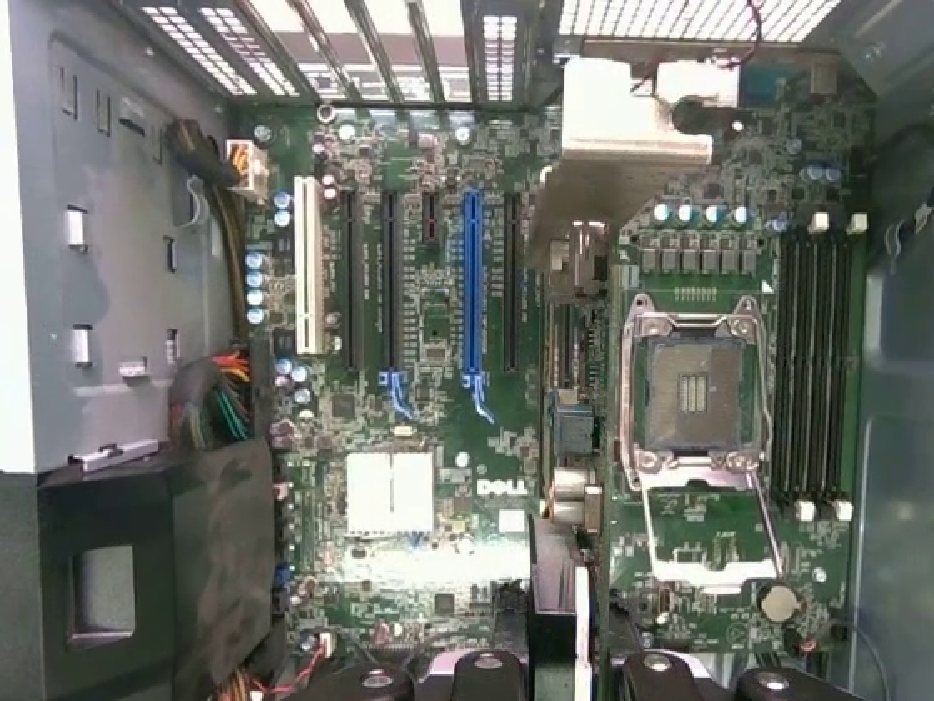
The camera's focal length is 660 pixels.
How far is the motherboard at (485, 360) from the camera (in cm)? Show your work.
Physical span ≈ 30.4 cm
Edges: (276, 363), (858, 357)
Span in pixels = sqrt((858 - 276)^2 + (363 - 357)^2) = 582 px
Depth = focal length * physical span / span in pixels = 660 * 30.4 / 582 = 34.5 cm
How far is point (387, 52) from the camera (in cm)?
27.1
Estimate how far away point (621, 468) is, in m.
0.348
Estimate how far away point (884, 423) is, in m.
0.331
